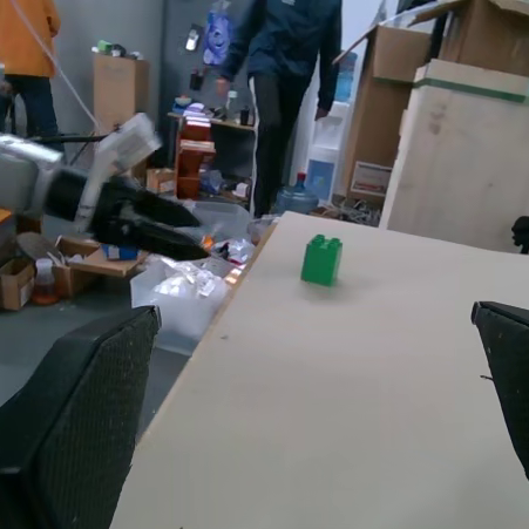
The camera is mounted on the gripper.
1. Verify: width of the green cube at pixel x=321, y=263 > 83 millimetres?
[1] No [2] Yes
[1] No
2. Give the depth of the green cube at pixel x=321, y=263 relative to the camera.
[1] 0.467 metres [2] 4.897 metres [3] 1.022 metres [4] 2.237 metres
[1] 0.467 metres
